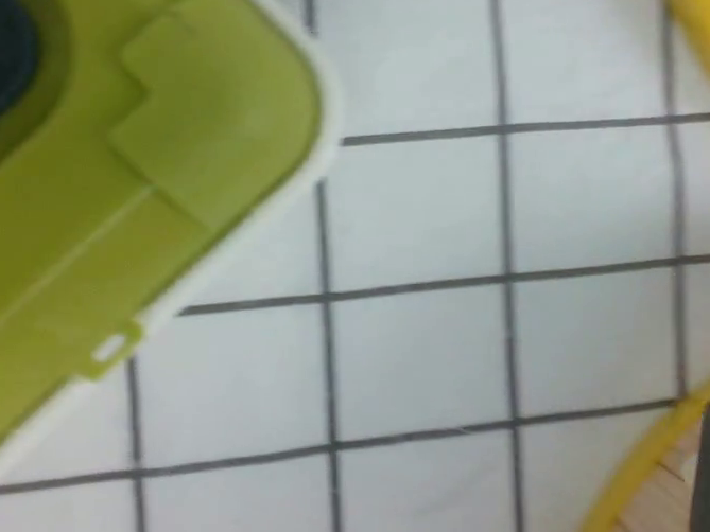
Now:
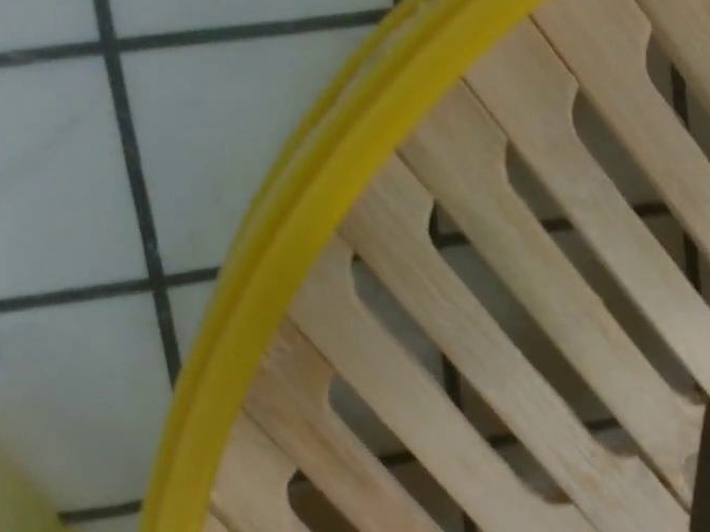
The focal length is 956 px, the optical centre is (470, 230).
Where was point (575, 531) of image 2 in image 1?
out of view
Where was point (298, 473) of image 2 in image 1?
out of view
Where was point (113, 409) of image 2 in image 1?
out of view
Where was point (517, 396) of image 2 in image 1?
out of view
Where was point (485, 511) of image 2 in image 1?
out of view
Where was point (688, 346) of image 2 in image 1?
out of view
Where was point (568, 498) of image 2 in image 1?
out of view
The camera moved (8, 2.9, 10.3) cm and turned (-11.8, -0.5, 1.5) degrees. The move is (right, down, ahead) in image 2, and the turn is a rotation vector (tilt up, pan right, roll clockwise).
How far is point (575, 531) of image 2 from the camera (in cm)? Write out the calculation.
Match in image 1: out of view, so can't triangulate
Depth ~ 15.8 cm
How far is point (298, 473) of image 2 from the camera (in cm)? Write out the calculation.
Match in image 1: out of view, so can't triangulate
Depth ~ 15.8 cm
